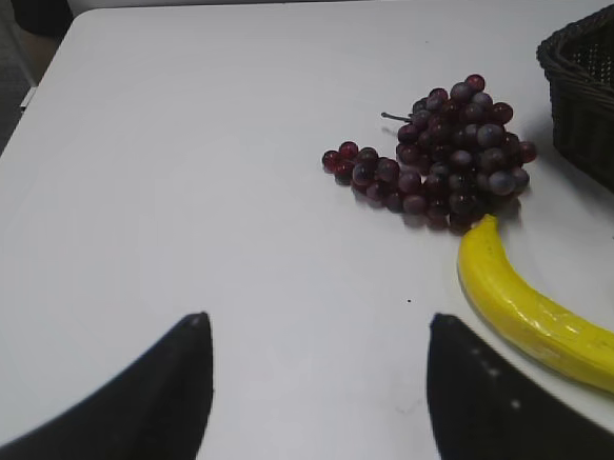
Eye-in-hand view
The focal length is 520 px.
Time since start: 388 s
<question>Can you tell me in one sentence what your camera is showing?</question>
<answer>A bunch of dark red grapes and a yellow banana lie on a white surface, with part of a dark basket at the right edge and two dark, blurry gripper fingers at the bottom.</answer>
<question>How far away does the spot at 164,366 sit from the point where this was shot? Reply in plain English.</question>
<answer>The spot at 164,366 has a depth from the camera of 9.3 centimetres.</answer>
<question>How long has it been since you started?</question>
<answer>It has been 388 seconds since the start.</answer>
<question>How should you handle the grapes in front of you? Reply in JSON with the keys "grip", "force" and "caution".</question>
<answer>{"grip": "close around the stem or gently around the bunch", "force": "light", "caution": "avoid squeezing, as the grapes can burst or come off the stem"}</answer>
